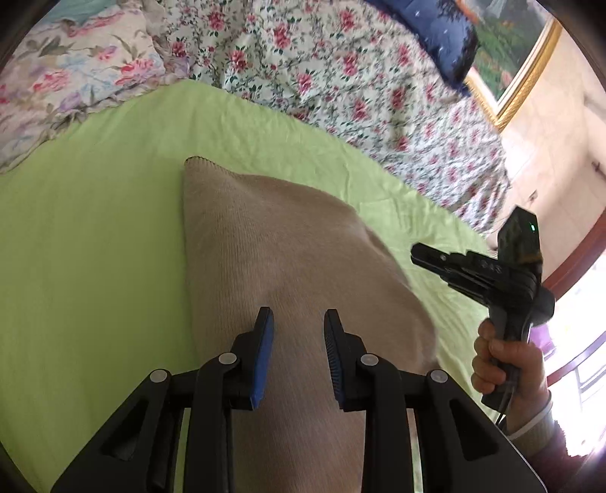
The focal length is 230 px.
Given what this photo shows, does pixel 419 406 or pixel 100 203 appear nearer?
pixel 419 406

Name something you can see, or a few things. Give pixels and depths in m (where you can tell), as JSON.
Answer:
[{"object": "green sheet", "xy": [95, 235]}, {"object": "folded beige sweater", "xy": [288, 258], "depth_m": 0.181}]

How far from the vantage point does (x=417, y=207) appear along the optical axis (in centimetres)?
55.3

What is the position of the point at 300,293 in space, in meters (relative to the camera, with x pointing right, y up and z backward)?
(0.002, -0.028, -0.164)

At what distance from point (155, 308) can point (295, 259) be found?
0.380ft

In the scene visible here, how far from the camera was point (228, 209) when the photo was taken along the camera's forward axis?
7.51 inches

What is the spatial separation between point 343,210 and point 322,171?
0.500ft

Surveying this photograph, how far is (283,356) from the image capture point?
0.134 m

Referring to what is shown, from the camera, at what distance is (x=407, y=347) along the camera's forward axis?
0.567 feet

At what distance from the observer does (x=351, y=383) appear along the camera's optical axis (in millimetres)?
71

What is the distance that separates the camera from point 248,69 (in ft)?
1.156

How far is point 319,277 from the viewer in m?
0.182

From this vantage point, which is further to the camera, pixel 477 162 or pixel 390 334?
pixel 477 162

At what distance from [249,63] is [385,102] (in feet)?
1.035

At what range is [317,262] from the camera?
19.2 centimetres

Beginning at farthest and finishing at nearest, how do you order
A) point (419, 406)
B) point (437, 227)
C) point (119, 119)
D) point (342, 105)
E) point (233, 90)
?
point (437, 227) > point (342, 105) > point (233, 90) > point (119, 119) > point (419, 406)

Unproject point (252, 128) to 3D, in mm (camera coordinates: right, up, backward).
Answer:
(-78, 214, -352)

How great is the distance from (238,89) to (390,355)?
0.525 meters
